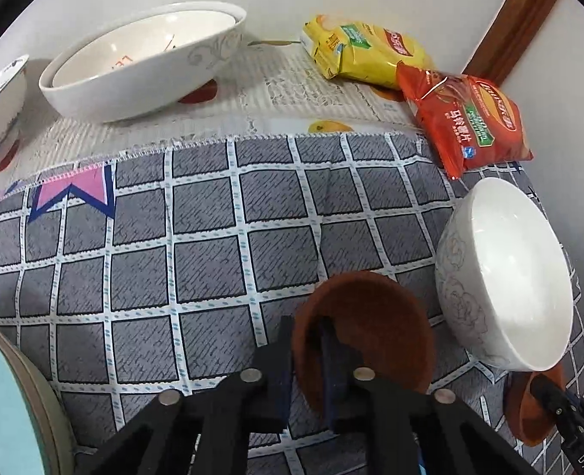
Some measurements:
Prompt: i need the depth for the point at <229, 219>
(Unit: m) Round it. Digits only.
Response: 0.15

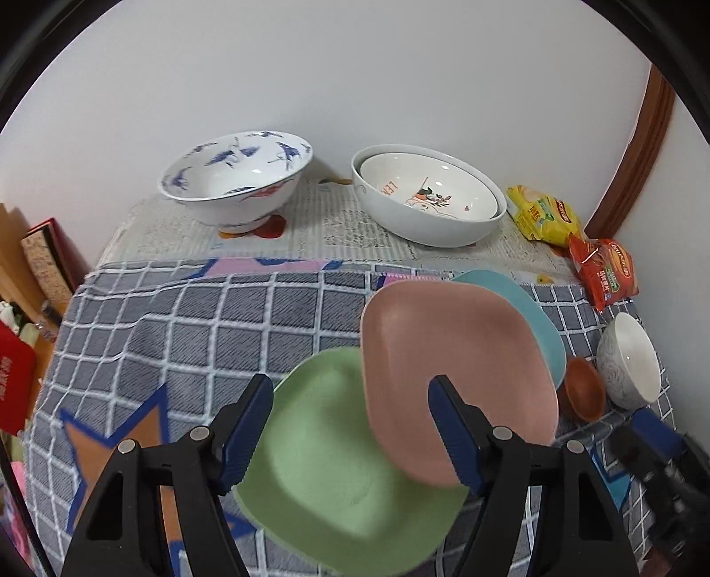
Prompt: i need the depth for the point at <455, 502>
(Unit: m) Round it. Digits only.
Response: 0.13

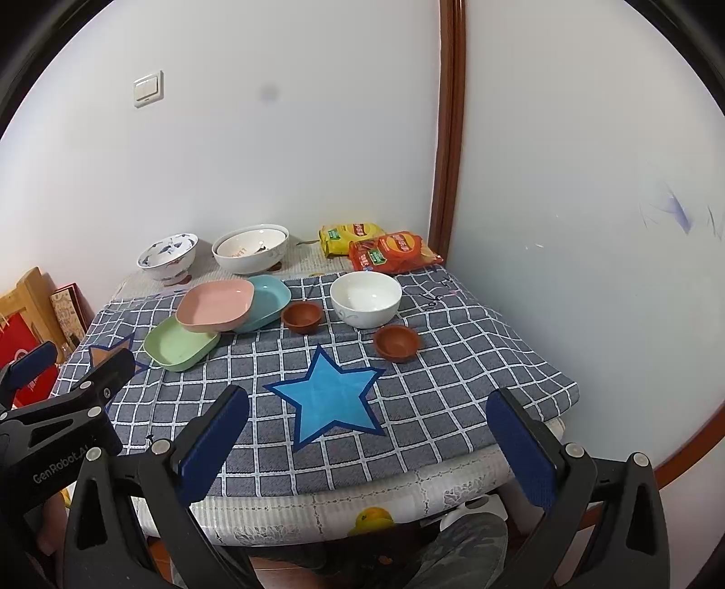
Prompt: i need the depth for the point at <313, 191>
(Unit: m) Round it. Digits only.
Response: 0.70

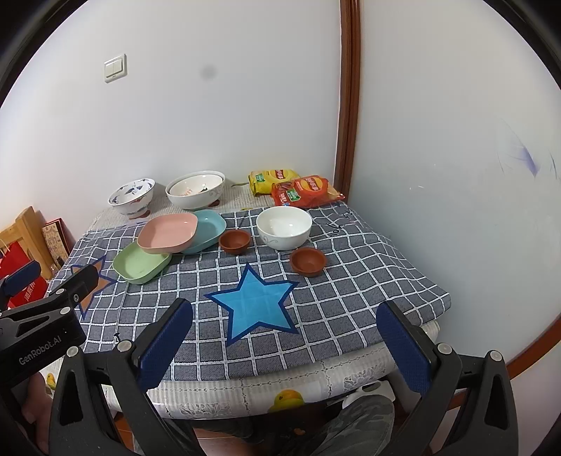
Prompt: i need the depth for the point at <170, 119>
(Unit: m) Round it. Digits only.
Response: 0.56

